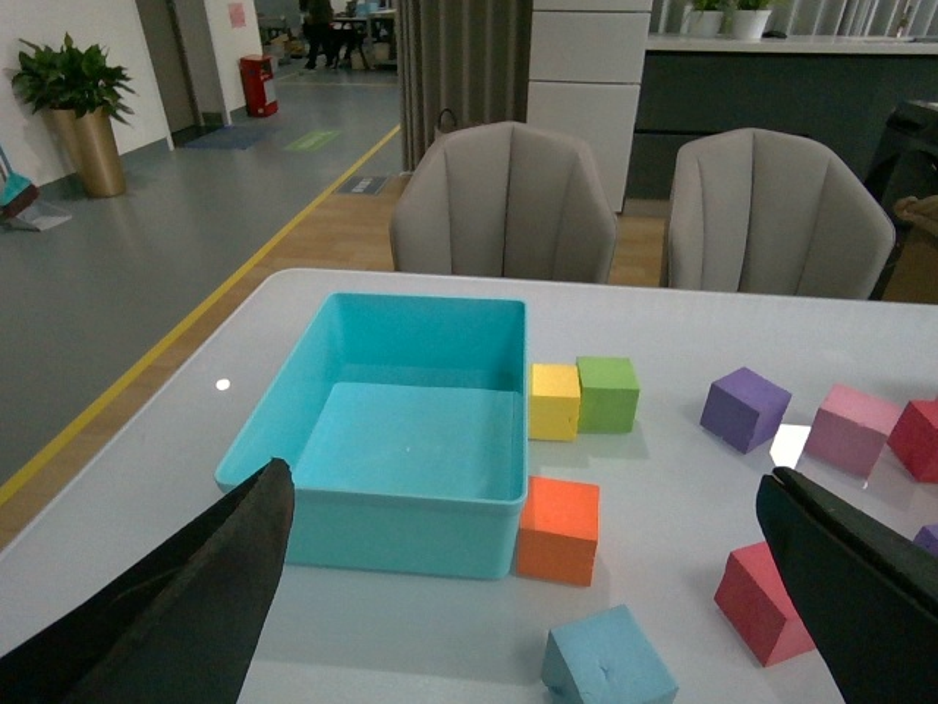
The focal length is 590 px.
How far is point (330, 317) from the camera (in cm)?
68.3
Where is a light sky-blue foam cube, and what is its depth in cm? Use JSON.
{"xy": [610, 662], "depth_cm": 36.2}
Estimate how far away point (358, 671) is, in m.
0.418
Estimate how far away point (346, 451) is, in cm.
61.3
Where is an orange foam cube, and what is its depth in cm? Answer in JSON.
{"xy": [560, 528], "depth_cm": 45.2}
